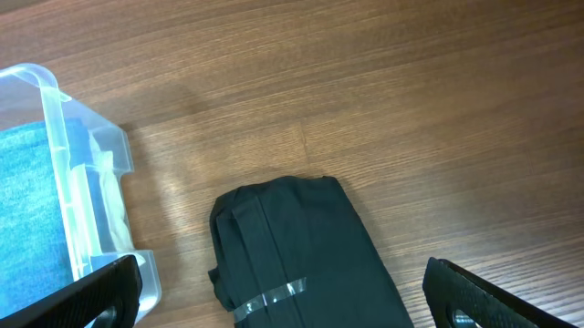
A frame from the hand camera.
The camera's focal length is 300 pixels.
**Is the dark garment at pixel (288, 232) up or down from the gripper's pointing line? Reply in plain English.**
Move the gripper down.

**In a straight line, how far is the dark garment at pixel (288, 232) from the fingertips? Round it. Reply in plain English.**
It's 22cm.

